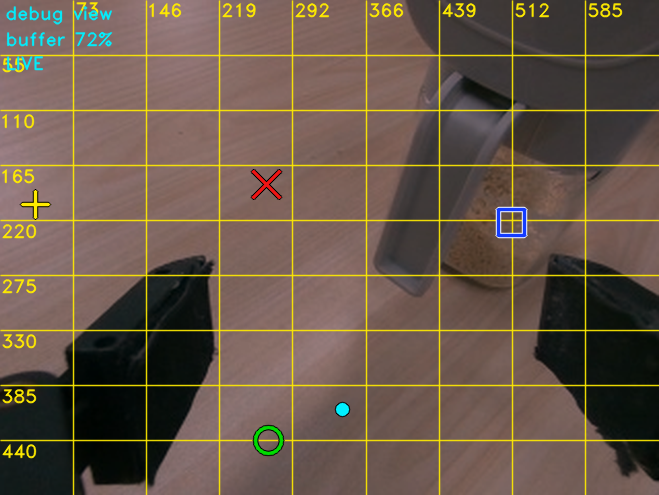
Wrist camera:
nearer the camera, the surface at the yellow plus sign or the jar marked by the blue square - the jar marked by the blue square
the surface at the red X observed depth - 0.220 metres
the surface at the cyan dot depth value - 0.151 metres
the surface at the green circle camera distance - 0.142 metres
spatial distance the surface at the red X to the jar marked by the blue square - 0.115 metres
